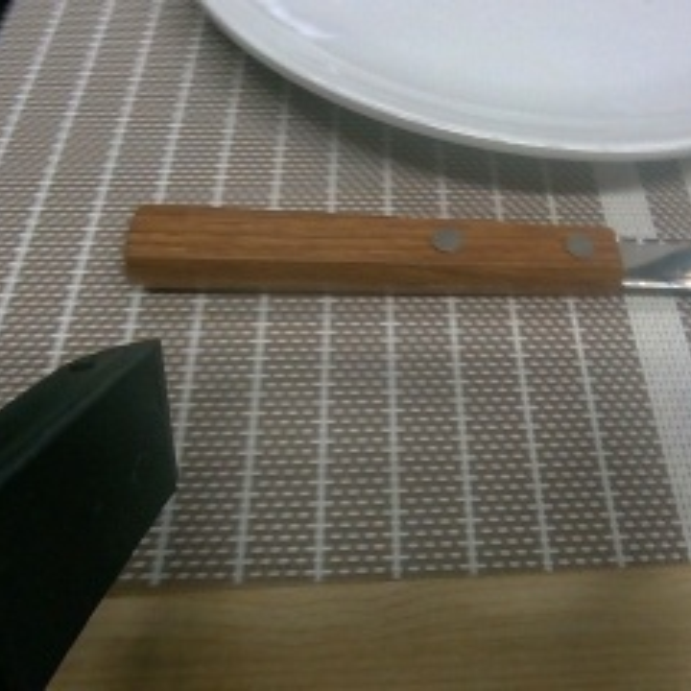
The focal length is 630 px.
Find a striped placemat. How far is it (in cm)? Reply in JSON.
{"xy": [421, 436], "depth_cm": 11.5}
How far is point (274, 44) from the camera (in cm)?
14.3
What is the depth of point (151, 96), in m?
0.155
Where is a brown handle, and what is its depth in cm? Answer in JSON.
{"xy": [202, 249], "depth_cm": 11.8}
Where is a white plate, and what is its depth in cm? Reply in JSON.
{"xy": [600, 79], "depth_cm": 16.6}
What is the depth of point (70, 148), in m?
0.145
